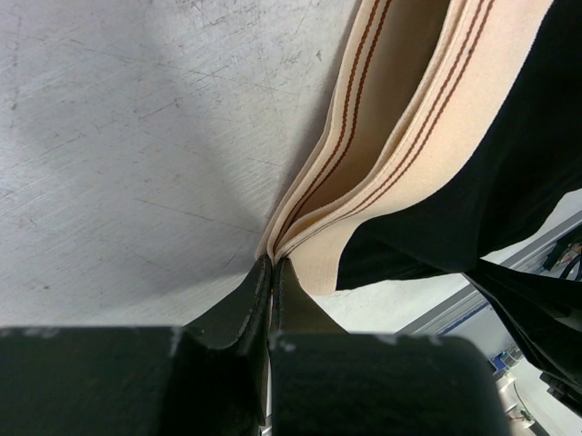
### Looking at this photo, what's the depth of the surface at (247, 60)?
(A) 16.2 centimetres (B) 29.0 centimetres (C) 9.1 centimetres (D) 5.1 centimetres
(C)

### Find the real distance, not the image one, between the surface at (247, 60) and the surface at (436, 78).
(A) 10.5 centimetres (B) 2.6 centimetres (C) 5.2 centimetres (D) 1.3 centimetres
(C)

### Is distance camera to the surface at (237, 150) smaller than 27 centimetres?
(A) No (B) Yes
(B)

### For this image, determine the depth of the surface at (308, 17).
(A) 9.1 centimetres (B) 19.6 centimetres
(A)

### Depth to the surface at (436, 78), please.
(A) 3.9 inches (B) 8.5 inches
(A)

